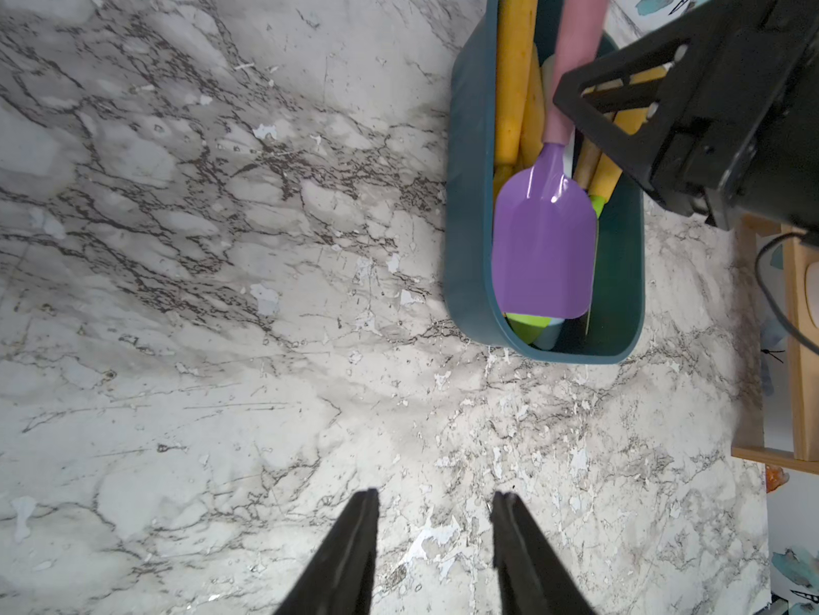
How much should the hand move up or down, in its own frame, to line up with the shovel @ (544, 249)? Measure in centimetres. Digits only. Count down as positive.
-2.5

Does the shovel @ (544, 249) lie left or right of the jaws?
right

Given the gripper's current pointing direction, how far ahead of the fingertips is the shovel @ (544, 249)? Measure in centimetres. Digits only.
14.3

